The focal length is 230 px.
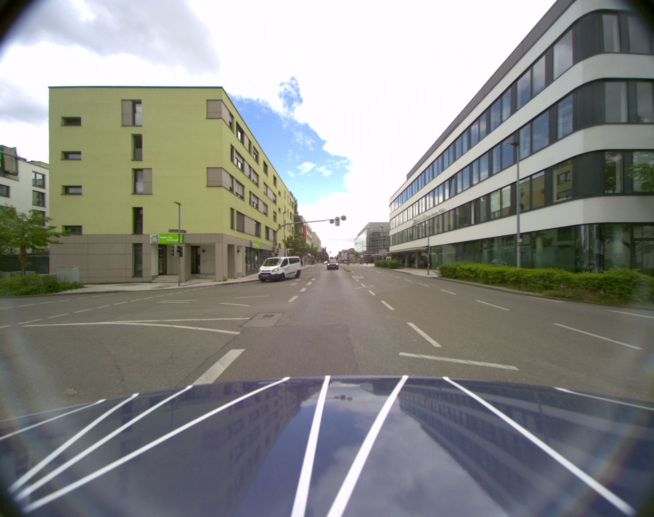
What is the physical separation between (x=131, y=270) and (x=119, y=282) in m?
1.37

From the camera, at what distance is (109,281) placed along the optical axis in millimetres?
19065

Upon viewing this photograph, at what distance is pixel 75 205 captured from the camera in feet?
62.4

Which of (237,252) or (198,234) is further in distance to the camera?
(237,252)

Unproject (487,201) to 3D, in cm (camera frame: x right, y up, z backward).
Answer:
(1420, 534, -2046)

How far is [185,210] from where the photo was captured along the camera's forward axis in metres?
19.0

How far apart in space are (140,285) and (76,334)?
14247 millimetres

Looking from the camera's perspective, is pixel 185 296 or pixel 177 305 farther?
pixel 185 296

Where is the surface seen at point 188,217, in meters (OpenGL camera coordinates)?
(-12.07, 3.69, -19.79)

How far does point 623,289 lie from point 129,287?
1011 inches

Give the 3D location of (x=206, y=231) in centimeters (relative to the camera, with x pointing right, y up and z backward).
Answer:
(-1007, 247, -1904)

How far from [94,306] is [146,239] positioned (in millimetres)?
11265

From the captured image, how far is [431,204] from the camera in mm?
34090

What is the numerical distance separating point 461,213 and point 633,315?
2079cm

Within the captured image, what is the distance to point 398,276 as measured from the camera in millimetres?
20861

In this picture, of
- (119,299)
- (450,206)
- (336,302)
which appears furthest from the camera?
(450,206)

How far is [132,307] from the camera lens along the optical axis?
29.7 feet

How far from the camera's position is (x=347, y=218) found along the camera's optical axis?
23.3m

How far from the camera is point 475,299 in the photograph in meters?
9.22

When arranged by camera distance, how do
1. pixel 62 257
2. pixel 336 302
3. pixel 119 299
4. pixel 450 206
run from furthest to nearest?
1. pixel 450 206
2. pixel 62 257
3. pixel 119 299
4. pixel 336 302

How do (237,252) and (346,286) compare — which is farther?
(237,252)

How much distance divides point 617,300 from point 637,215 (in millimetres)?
7333

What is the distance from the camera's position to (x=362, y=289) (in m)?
12.4
